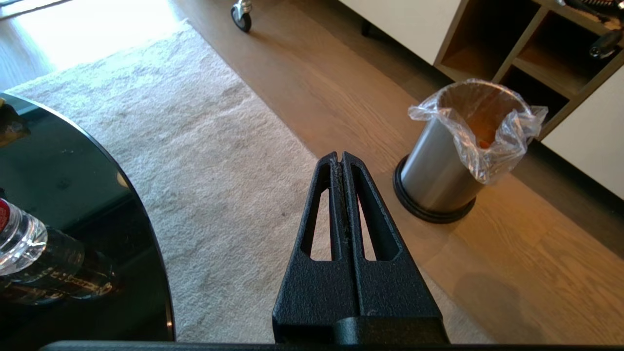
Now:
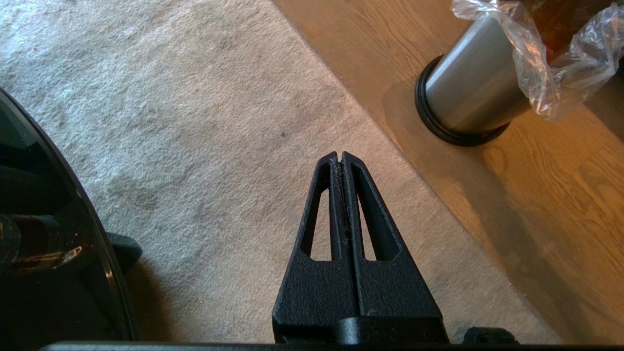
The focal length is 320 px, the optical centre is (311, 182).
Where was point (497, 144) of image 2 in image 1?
[466, 221]
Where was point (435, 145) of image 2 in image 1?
[414, 222]
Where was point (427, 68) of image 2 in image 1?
[400, 162]
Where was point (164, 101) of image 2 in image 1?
[184, 187]
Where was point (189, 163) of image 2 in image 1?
[201, 237]
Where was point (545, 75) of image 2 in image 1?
[476, 152]
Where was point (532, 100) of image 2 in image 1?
[472, 170]
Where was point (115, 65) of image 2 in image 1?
[148, 159]
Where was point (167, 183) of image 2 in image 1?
[179, 254]
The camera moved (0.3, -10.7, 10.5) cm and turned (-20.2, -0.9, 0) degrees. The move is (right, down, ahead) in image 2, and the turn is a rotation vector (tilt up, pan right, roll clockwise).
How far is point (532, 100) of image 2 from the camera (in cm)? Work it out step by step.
Match in image 1: (472, 170)
Lens distortion: small
Without the rotation = (472, 170) rotated by (20.2, 0.9, 0) degrees = (492, 50)
Parallax in y = 50 - 100 = -50 px
Pixels from centre = 50 - 182 = -132 px
Depth = (focal length × move down - pixels from centre × move ahead) / parallax = (320 × (-10.7) - (-132) × 10.5) / (-50) = (-3424 - (-1386)) / (-50) = -2038 / (-50) = 40.8 cm
